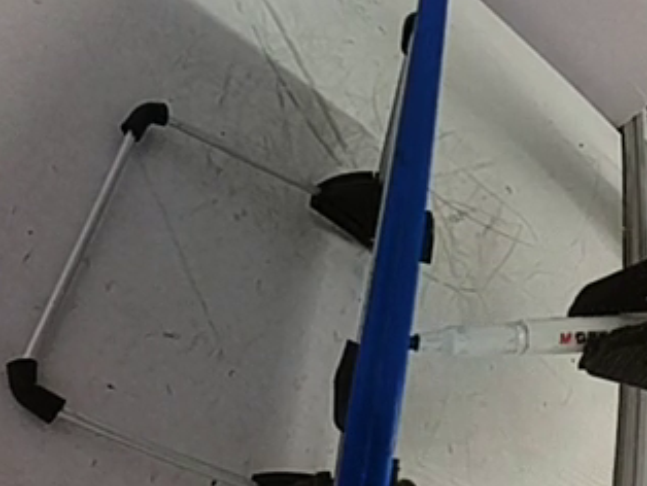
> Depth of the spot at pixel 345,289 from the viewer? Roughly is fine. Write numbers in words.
fourteen inches
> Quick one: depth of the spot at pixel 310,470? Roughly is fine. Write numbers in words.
eleven inches
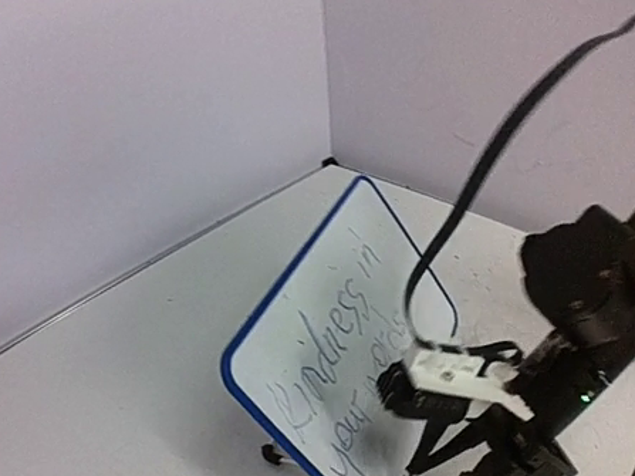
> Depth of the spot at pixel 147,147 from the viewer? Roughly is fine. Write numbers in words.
twenty-seven inches
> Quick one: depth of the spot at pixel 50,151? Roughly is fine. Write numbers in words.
twenty-three inches
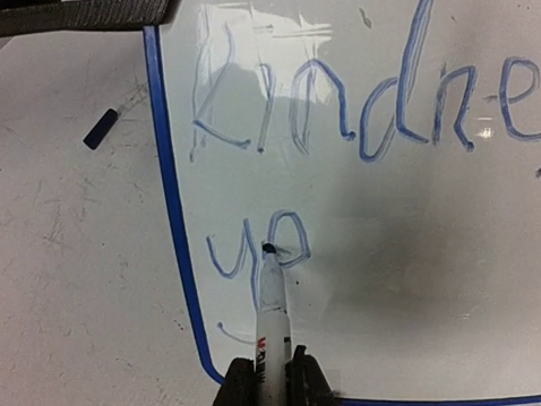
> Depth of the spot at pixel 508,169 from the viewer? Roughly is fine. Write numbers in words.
four inches
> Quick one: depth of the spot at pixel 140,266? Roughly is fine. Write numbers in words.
ten inches
